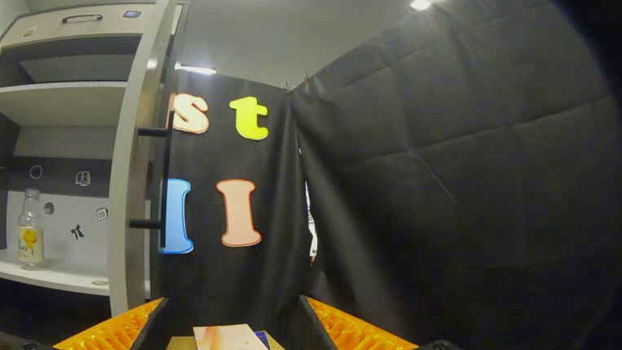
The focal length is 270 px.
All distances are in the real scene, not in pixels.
### What's the as-the-crow-flies distance from point [395, 226] to point [61, 166]? No need to be exact. Tell me briefly.
Going straight from point [395, 226] to point [61, 166] covers 1.04 meters.

### Who is nearer to the camera, point [61, 166] or point [42, 335]? Use a full sentence.
Of point [61, 166] and point [42, 335], the one in front from the camera's view is point [42, 335].

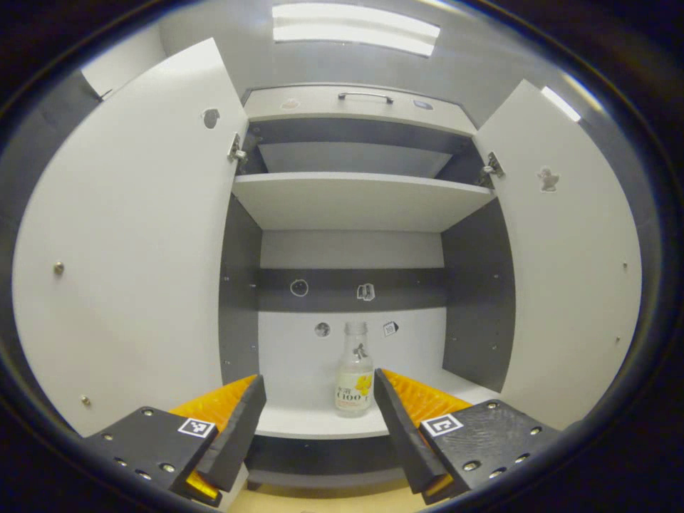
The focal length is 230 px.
### What's the as-the-crow-flies distance from point [294, 359] to the bottle near [355, 378]? No need to be exact. Use a full sentence.
Going straight from point [294, 359] to the bottle near [355, 378] covers 0.24 meters.

### Who is nearer to the camera, the cabinet near [353, 199] or the bottle near [355, 378]? Use a full sentence.
Of the cabinet near [353, 199] and the bottle near [355, 378], the one in front from the camera's view is the bottle.

